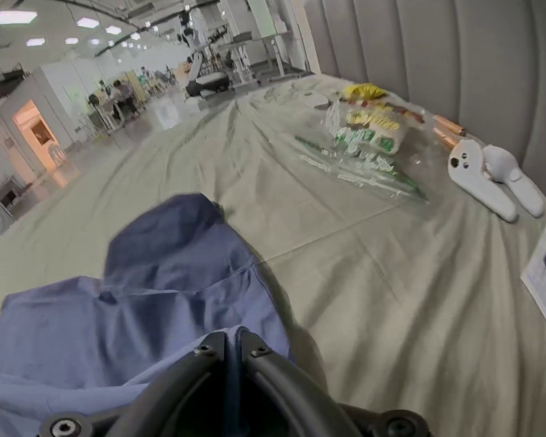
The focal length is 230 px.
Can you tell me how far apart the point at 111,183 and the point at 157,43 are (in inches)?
266.08

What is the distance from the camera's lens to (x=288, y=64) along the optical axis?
360.8cm

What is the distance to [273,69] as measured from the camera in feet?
12.88

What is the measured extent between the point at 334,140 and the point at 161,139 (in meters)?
0.57

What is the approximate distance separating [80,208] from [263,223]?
53.6 cm

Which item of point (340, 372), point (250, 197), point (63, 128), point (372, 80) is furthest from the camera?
point (63, 128)

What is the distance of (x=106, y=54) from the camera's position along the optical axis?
168.84 inches

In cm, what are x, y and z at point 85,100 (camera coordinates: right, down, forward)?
(-516.7, -361.6, 457.6)

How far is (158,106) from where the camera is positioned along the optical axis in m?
4.46

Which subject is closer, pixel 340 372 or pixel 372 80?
pixel 340 372

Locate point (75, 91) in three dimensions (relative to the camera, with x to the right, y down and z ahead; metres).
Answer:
(-5.390, -3.898, 4.284)

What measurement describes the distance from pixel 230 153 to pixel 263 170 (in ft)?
0.39

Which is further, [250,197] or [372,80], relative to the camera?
[372,80]

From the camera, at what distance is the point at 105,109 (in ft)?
13.67

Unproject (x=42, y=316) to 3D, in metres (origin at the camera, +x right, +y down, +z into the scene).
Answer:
(-0.372, 0.157, 0.221)

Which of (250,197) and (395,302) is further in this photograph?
(250,197)

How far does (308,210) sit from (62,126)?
757.9cm

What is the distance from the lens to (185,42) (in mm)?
2752

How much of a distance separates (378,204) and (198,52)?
3.88 metres

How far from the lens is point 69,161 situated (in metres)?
4.00

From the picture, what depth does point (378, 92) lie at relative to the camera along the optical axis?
493mm

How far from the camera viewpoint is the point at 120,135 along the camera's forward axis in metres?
3.60

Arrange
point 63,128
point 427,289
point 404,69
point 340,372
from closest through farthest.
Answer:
point 340,372 → point 427,289 → point 404,69 → point 63,128
